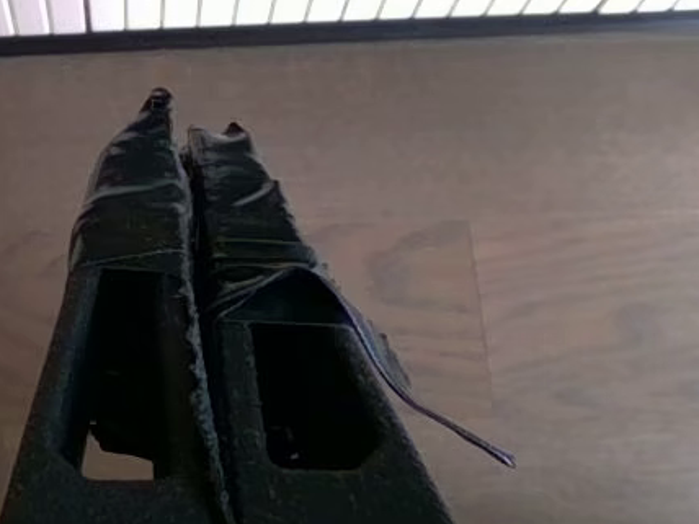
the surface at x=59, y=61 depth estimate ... 751 millimetres.
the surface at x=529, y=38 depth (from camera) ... 822 millimetres.
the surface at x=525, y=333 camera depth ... 751 millimetres.
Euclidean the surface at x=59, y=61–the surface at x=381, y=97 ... 233 millimetres.
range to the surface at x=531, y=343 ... 750 millimetres.
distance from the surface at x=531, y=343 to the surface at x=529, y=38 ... 227 millimetres.
